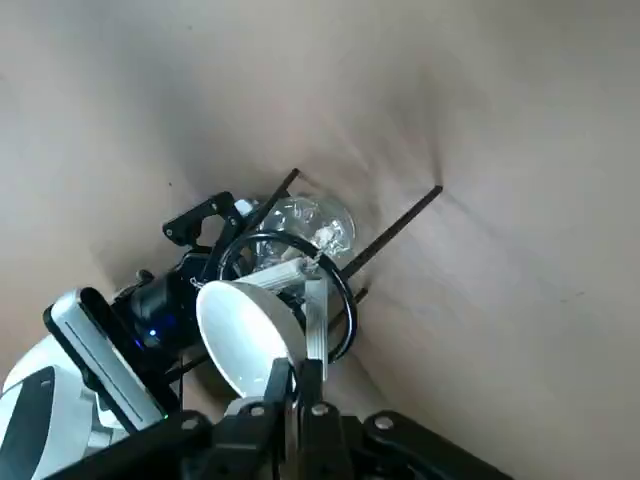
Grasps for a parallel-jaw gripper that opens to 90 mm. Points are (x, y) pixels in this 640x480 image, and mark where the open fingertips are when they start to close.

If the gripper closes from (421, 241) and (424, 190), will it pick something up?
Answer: No

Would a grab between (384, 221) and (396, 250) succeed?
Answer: Yes

